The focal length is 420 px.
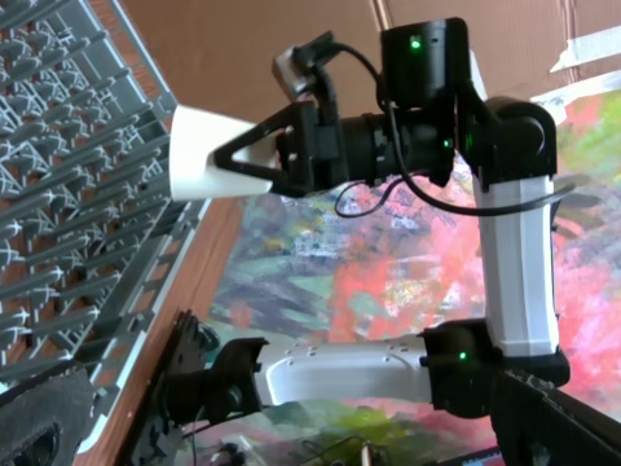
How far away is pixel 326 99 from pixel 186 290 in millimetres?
448

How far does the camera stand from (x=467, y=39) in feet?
1.131

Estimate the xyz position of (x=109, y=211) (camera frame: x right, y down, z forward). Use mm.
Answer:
(-258, -27, 526)

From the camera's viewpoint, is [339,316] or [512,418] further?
[339,316]

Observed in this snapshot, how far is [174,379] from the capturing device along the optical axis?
53.3 centimetres

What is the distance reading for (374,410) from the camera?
1282mm

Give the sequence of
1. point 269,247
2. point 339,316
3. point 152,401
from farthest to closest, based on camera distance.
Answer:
point 339,316, point 269,247, point 152,401

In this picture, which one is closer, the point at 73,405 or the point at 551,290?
the point at 73,405

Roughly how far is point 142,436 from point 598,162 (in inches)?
37.84

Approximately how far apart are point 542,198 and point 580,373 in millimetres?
999

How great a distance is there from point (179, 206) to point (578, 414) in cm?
61.8

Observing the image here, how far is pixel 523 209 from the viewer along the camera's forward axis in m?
0.371

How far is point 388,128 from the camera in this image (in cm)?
35.9

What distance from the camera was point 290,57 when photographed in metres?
0.360

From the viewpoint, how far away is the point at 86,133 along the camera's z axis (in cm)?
54.4

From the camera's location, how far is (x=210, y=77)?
842mm

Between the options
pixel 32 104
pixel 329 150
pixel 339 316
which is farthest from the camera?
pixel 339 316

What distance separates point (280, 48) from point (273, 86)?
0.236 feet

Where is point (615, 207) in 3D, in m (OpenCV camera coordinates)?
(0.650, -0.054, 0.919)

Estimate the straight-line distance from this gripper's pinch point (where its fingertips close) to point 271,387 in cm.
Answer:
41.3

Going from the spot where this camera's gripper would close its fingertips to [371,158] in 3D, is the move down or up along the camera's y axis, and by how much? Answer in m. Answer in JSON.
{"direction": "up", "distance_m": 0.097}

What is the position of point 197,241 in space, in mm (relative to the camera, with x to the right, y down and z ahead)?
(-207, 15, 758)

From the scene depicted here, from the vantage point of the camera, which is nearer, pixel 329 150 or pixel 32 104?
pixel 329 150

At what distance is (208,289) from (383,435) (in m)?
0.890

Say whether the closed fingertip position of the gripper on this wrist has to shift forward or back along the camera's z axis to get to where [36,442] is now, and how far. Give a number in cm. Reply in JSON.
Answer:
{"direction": "back", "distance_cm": 2.0}

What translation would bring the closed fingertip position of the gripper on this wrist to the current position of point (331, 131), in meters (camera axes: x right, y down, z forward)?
(0.022, -0.114, 0.239)

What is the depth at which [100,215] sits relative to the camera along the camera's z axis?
51.0 centimetres
